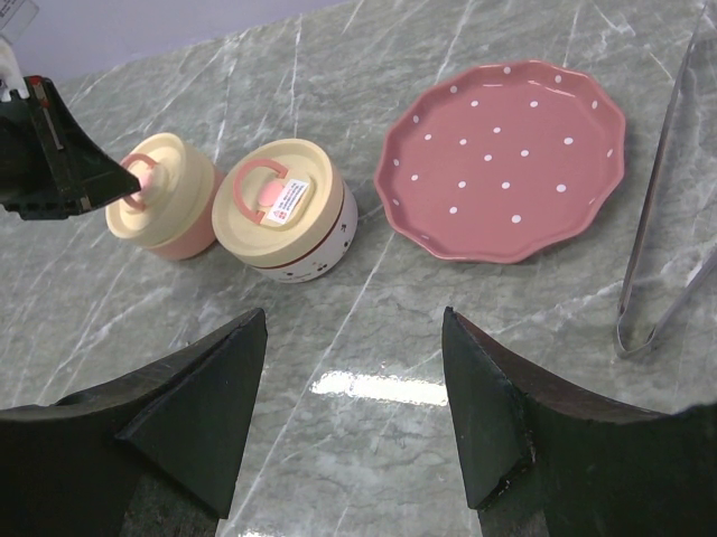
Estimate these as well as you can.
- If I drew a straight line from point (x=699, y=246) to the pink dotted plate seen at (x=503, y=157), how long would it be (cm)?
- Approximately 15.3 cm.
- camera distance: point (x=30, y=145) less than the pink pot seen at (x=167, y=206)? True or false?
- True.
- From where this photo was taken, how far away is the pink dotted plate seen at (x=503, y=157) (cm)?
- Somewhere near 36.5 cm.
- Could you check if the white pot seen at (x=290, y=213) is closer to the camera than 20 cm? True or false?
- False.
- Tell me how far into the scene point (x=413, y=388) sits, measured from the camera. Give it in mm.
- 324 mm from the camera.
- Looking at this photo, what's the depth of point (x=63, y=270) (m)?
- About 0.543 m.
